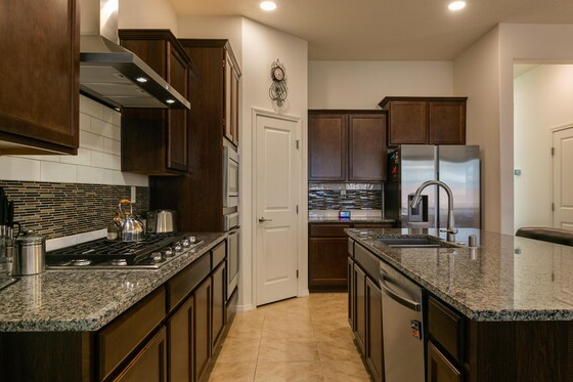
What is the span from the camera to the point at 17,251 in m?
1.29

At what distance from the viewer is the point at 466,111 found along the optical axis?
4537 millimetres

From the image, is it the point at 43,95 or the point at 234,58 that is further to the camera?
the point at 234,58

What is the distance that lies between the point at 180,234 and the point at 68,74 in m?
1.60

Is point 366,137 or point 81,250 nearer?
point 81,250

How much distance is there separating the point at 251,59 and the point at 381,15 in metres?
1.47

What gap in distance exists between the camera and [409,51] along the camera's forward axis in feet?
15.6

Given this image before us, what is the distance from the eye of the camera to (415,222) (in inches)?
161

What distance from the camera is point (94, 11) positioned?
213cm

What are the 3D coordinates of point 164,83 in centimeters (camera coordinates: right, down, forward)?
(-64, -56, 186)

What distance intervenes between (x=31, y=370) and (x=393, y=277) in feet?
4.32

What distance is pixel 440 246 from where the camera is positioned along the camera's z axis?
2171mm

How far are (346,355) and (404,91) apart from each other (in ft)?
12.5

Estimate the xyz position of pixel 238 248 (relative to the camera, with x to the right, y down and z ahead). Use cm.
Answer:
(-48, 59, 363)

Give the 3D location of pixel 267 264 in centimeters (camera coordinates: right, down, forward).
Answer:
(-20, 80, 386)

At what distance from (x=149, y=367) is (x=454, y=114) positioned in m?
4.54

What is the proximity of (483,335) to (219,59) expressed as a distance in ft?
9.08

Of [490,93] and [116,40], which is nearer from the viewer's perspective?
[116,40]

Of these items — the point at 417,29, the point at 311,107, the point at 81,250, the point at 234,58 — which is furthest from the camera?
the point at 311,107

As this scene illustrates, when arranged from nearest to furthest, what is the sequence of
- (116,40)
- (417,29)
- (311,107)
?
1. (116,40)
2. (417,29)
3. (311,107)

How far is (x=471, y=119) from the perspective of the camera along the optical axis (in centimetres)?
443

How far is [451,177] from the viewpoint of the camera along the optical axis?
4152 mm

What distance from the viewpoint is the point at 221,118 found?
298cm
